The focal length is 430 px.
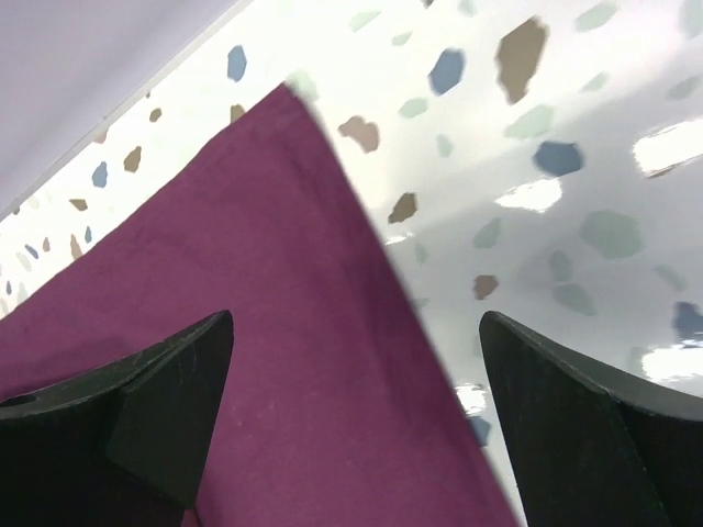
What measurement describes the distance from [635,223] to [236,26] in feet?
0.608

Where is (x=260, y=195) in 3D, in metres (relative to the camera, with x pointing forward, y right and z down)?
(0.207, -0.048, -0.036)

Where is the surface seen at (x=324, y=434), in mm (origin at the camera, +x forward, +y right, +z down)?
(217, -18, 83)

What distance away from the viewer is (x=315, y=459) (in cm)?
22.3

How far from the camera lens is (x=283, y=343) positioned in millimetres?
218

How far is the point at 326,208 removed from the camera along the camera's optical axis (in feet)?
0.632

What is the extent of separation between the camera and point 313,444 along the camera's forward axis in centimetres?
22.2

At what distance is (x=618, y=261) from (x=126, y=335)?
27.2 centimetres

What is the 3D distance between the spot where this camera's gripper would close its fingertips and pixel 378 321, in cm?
4.4

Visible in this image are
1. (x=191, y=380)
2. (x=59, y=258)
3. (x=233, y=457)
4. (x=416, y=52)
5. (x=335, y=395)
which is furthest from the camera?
(x=59, y=258)

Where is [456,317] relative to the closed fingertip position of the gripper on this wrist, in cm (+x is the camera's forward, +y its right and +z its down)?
(2.7, 4.1, 0.2)

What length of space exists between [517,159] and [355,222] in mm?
70

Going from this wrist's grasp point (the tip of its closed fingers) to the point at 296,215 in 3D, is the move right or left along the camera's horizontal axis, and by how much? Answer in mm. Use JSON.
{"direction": "left", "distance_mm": 28}

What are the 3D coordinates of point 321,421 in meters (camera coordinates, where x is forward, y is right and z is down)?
(0.217, -0.020, 0.076)

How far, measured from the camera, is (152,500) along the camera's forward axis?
0.092 meters

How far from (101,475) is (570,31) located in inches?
6.90

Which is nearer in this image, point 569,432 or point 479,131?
point 569,432

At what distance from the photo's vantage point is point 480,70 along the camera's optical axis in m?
0.155

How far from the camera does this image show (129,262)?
0.849 feet

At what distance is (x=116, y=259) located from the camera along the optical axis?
0.864 feet

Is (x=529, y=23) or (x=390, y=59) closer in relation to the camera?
(x=529, y=23)

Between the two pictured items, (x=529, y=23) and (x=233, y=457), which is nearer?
(x=529, y=23)

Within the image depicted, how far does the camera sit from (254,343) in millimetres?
226

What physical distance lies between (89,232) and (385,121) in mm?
211

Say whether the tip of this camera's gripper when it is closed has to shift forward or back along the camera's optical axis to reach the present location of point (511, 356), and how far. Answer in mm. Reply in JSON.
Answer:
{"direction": "back", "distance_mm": 29}

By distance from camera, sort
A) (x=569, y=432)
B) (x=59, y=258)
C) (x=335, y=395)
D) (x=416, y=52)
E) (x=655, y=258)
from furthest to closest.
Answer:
(x=59, y=258)
(x=335, y=395)
(x=416, y=52)
(x=655, y=258)
(x=569, y=432)

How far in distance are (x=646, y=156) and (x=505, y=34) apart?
6.3cm
